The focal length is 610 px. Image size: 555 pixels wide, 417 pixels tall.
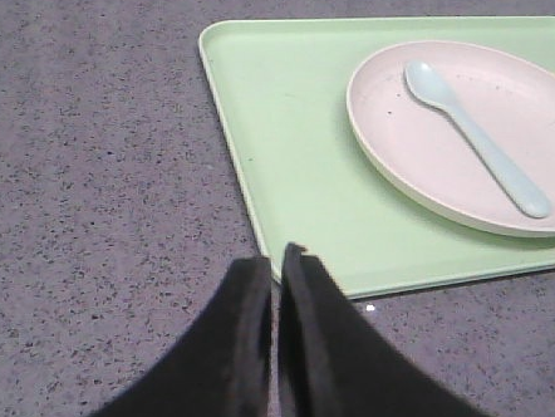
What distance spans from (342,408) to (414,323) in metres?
0.28

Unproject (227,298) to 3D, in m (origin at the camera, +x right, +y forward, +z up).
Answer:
(-0.008, 0.101, -0.014)

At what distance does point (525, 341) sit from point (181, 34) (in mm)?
335

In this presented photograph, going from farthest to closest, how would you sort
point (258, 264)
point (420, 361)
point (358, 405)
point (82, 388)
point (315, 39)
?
1. point (315, 39)
2. point (420, 361)
3. point (82, 388)
4. point (258, 264)
5. point (358, 405)

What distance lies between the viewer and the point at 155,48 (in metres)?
0.47

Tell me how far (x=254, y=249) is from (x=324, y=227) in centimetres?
4.7

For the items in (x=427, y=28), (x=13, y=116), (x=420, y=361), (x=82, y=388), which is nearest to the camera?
(x=82, y=388)

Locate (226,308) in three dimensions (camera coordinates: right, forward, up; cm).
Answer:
(-0.8, 9.7, -1.5)

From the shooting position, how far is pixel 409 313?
1.137 feet

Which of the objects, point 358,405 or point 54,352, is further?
point 54,352

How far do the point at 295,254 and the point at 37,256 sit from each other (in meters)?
0.25

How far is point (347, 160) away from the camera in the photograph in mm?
418

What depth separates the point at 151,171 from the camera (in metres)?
0.39

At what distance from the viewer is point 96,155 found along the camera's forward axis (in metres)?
0.39

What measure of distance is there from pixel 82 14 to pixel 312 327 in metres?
0.46

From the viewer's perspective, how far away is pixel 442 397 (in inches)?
2.87

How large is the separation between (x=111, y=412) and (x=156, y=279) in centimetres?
27.0

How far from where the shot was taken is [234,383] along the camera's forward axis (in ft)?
0.25

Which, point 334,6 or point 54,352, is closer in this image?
point 54,352

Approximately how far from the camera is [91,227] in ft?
1.15

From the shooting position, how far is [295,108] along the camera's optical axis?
17.59 inches

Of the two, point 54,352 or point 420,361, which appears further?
point 420,361

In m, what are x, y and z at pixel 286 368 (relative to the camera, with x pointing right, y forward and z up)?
(0.002, 0.104, -0.026)
